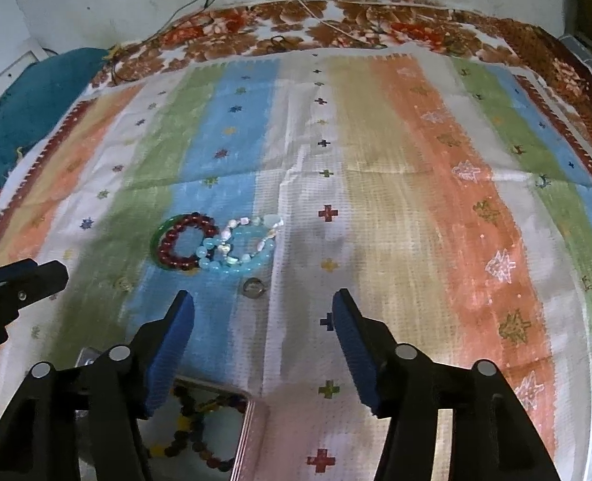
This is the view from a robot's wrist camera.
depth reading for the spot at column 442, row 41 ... 542 millimeters
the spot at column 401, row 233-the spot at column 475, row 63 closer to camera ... the spot at column 401, row 233
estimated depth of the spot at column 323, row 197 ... 309 millimeters
